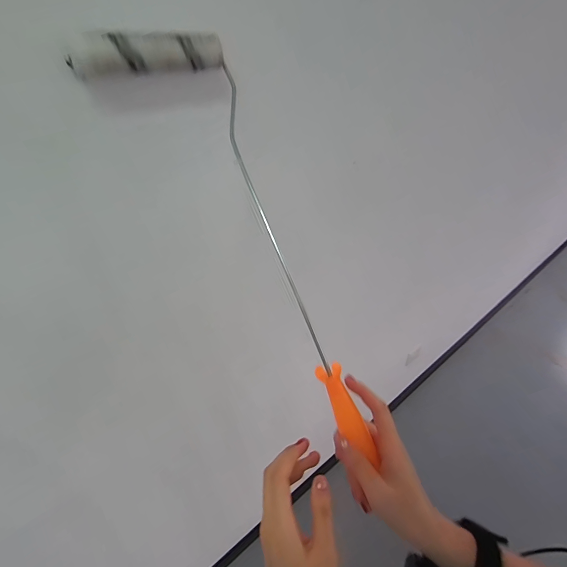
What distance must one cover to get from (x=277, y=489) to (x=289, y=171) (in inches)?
49.68

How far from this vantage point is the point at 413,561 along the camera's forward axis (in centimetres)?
33.7

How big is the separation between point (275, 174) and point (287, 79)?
349mm

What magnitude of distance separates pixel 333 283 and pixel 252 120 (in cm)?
73.0

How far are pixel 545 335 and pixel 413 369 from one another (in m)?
0.999

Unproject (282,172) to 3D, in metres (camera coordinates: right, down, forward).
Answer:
(-0.003, -0.459, 1.370)

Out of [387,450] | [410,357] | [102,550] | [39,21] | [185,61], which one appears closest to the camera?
[387,450]

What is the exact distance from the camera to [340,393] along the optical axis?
1.121ft

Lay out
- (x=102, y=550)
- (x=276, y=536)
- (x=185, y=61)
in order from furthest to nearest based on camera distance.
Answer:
(x=102, y=550) → (x=185, y=61) → (x=276, y=536)

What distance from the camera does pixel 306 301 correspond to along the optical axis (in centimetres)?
134.9

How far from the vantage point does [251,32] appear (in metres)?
0.996

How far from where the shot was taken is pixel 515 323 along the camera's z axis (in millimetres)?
1905

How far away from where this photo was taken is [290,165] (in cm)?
135.8

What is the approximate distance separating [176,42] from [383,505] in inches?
19.70

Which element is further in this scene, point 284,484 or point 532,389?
point 532,389

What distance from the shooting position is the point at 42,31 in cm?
48.2

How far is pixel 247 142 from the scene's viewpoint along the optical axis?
1279 millimetres

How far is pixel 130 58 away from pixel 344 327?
1237 mm

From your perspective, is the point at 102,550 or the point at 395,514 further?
the point at 102,550

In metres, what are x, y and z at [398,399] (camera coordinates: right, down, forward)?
(0.494, 0.499, 1.426)

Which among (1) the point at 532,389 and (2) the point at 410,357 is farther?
(1) the point at 532,389

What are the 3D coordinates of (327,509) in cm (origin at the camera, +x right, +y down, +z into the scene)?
(3.9, 19.8, 28.9)

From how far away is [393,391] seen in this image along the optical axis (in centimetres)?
141.2
